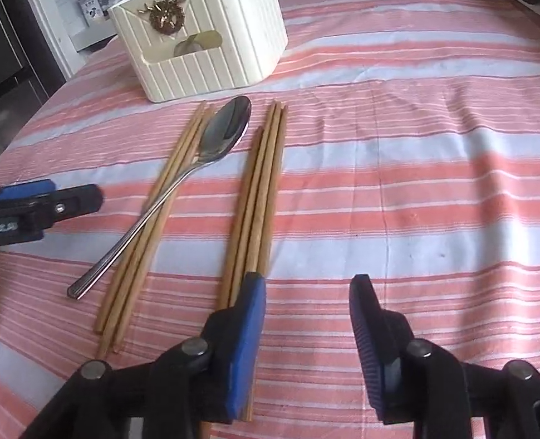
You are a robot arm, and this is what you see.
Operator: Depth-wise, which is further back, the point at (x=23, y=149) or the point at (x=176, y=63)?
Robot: I think the point at (x=23, y=149).
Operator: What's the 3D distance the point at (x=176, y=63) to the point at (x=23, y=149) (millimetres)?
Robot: They're about 316 millimetres apart.
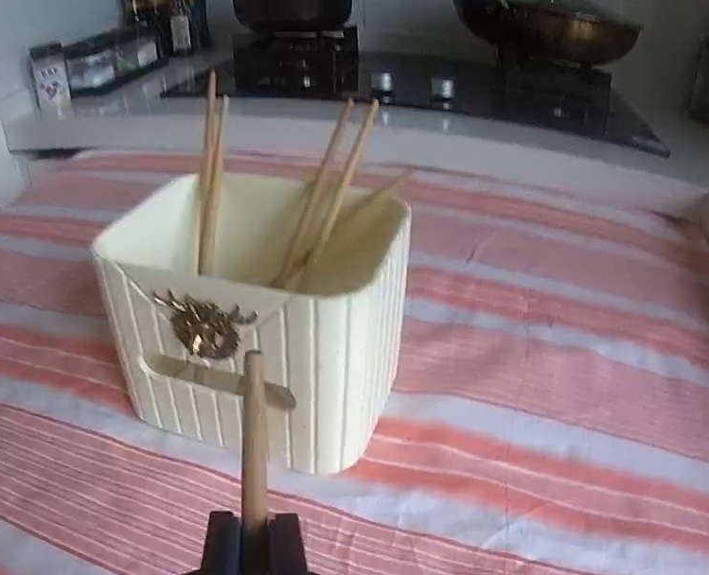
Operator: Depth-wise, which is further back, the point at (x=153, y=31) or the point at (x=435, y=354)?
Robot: I think the point at (x=153, y=31).
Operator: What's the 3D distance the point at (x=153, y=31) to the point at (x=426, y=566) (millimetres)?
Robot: They're about 1109 millimetres apart.
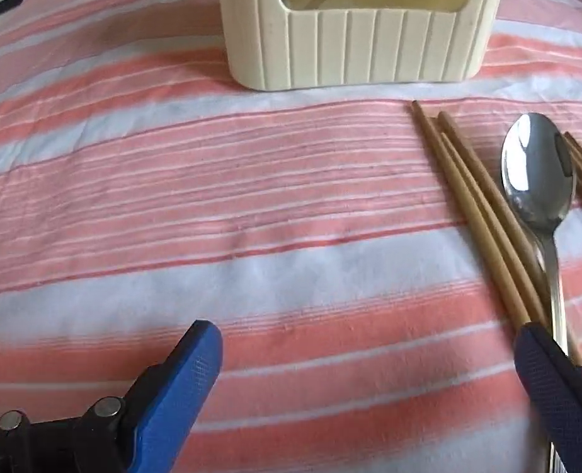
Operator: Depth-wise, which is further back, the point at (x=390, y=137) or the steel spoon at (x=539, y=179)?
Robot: I think the point at (x=390, y=137).
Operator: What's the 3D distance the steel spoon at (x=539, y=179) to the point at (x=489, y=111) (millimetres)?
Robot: They're about 64 millimetres apart.
